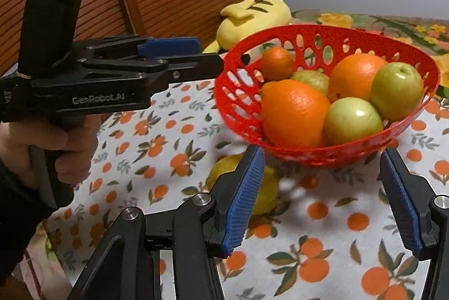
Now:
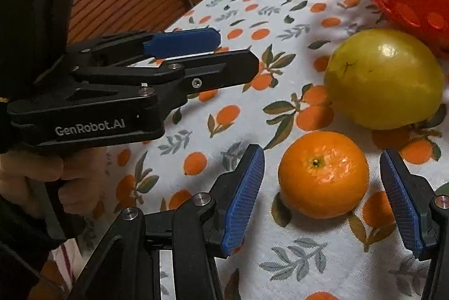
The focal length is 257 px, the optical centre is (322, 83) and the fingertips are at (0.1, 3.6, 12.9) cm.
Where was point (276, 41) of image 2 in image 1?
[196, 138]
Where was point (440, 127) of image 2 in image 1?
[281, 216]
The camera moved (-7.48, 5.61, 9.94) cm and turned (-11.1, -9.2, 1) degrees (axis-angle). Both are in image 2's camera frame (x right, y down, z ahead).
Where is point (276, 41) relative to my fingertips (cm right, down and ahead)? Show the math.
Match in image 1: (196, 138)
Lens distortion: too large to triangulate
Depth by eye ≈ 26.4 cm
Right of the camera = (x - centre x) * depth / focal length = (276 - 322) * 26.4 / 257 = -4.7 cm
Down from the camera = (y - centre y) * depth / focal length = (41 - 83) * 26.4 / 257 = -4.3 cm
Offset = (right, down, depth) - fingertips = (-4.7, -4.3, 26.4) - (0.1, 3.6, 12.9) = (-4.8, -7.9, 13.5) cm
Would closing now pinch that exact spot? no
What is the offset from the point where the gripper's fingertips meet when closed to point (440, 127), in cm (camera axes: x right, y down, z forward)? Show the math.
Match in image 1: (281, 216)
Lens distortion: too large to triangulate
Depth by eye ≈ 15.3 cm
Right of the camera ≈ 7.7 cm
Down from the camera ≈ 2.8 cm
Offset = (right, down, depth) - fingertips = (7.7, 2.8, 15.3) - (0.1, 3.6, 12.9) = (7.6, -0.8, 2.4) cm
Would closing now pinch that exact spot? no
